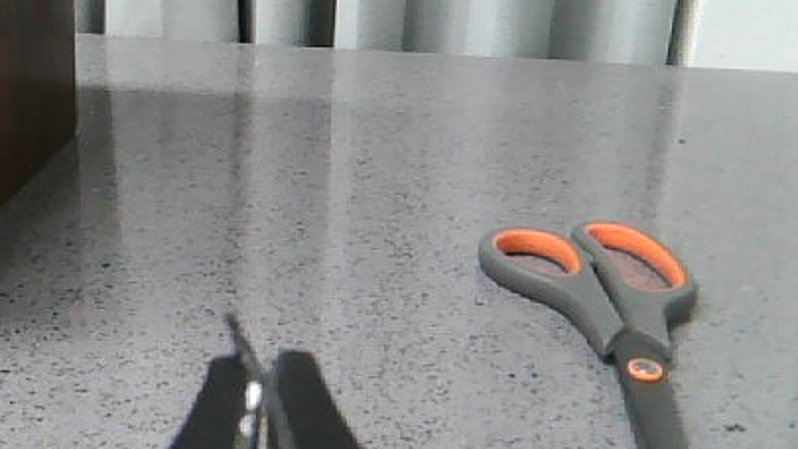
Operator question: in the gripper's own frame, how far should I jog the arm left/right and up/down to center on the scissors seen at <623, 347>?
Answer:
Move 4.8 inches right and 4.0 inches down.
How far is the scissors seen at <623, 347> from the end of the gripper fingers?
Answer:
Close to 9.5 inches.
